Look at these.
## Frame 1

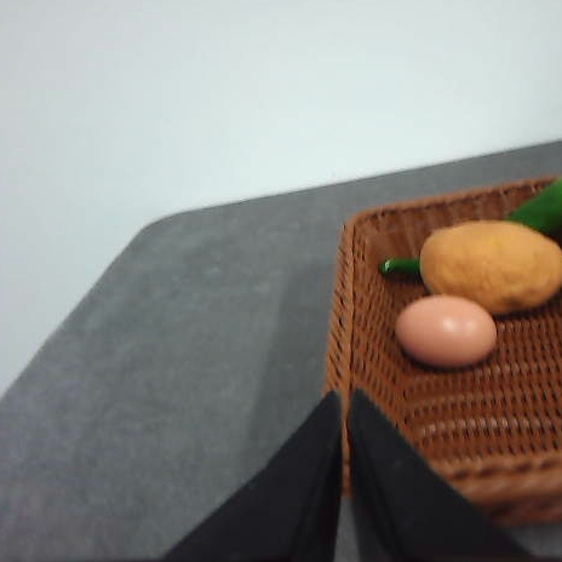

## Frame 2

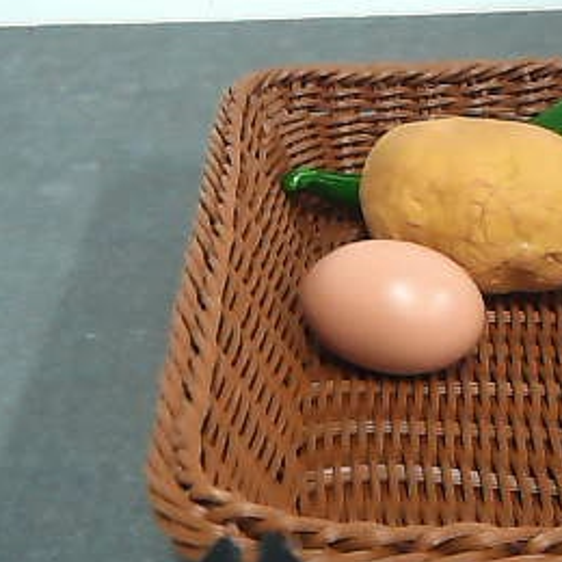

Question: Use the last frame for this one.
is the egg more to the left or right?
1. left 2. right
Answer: 2

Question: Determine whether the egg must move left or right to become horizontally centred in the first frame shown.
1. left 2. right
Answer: 1

